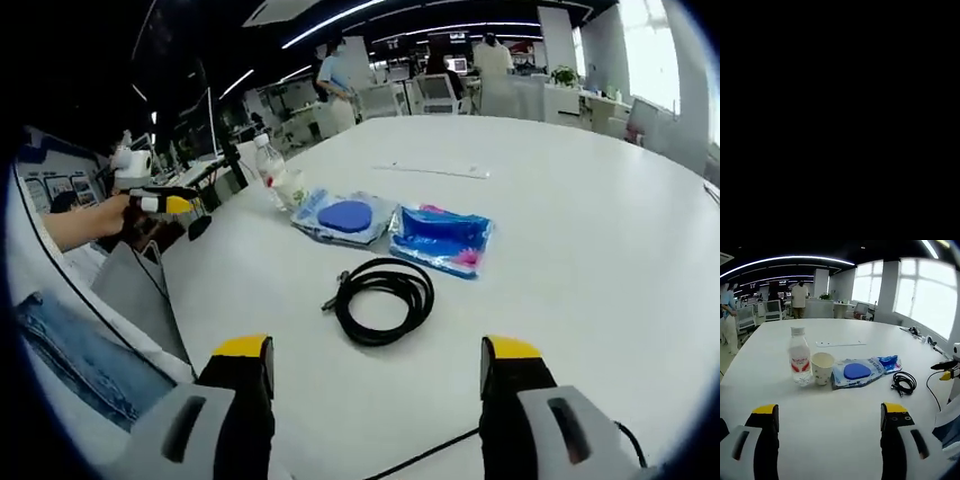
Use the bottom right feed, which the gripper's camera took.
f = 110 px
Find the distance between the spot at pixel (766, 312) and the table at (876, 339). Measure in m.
2.529 meters
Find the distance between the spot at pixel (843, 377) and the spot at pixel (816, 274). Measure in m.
6.315 meters
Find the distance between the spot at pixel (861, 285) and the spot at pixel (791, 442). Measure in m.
4.670 meters
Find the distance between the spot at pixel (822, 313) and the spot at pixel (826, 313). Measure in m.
0.059 meters
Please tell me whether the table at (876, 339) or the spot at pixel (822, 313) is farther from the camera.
the spot at pixel (822, 313)
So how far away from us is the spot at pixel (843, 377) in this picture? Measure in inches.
13.5 inches
